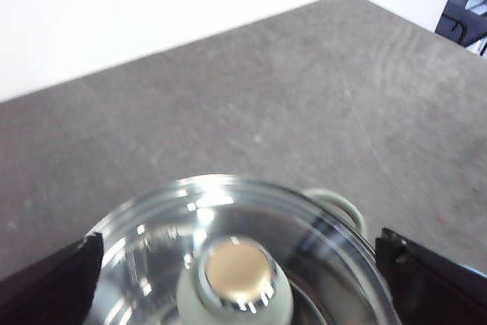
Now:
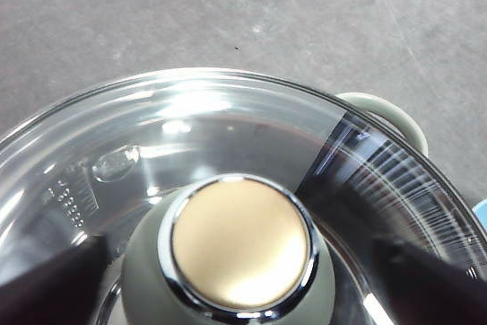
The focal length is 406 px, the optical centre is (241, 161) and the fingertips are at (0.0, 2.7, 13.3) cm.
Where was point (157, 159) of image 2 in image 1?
[189, 236]
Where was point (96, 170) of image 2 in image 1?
[149, 245]
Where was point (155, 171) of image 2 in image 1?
[188, 244]
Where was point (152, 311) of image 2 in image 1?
[196, 315]
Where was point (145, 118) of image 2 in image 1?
[184, 209]
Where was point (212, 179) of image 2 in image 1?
[226, 242]
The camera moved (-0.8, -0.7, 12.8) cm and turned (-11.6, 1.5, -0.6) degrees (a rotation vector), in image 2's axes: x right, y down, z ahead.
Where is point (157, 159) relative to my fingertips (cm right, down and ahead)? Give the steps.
In image 1: (189, 236)
Lens distortion: small
With the camera's turn undone = (189, 236) rotated by (11.6, -1.5, 0.6) degrees = (179, 152)
Parallax in x = 179 - 157 = 22 px
Pixels from centre = 179 - 241 = -62 px
Depth = (focal length · move right - pixels from centre · move ahead) / parallax = (406 · (-0.8) - (-62) · 12.8) / 22 = (-324.8 - (-793.6)) / 22 = 468.8 / 22 = 21.3 cm
Right of the camera = (x - centre x) · depth / focal length = (157 - 241) · 21.3 / 406 = -4.4 cm
Down from the camera = (y - centre y) · depth / focal length = (159 - 161) · 21.3 / 406 = -0.1 cm
Offset = (right, down, depth) - fingertips = (-4.4, -0.1, 21.3) - (0.0, 2.7, 13.3) = (-4.4, -2.8, 8.0) cm
Between the fingers? no
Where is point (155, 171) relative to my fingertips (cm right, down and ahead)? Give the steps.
In image 1: (188, 244)
Lens distortion: small
With the camera's turn undone = (188, 244) rotated by (11.6, -1.5, 0.6) degrees = (178, 160)
Parallax in x = 178 - 155 = 23 px
Pixels from centre = 178 - 241 = -63 px
Depth = (focal length · move right - pixels from centre · move ahead) / parallax = (406 · (-0.8) - (-63) · 12.8) / 23 = (-324.8 - (-806.4)) / 23 = 481.6 / 23 = 20.9 cm
Right of the camera = (x - centre x) · depth / focal length = (155 - 241) · 20.9 / 406 = -4.4 cm
Down from the camera = (y - centre y) · depth / focal length = (171 - 161) · 20.9 / 406 = 0.5 cm
Offset = (right, down, depth) - fingertips = (-4.4, 0.5, 20.9) - (0.0, 2.7, 13.3) = (-4.4, -2.2, 7.6) cm
Between the fingers? no
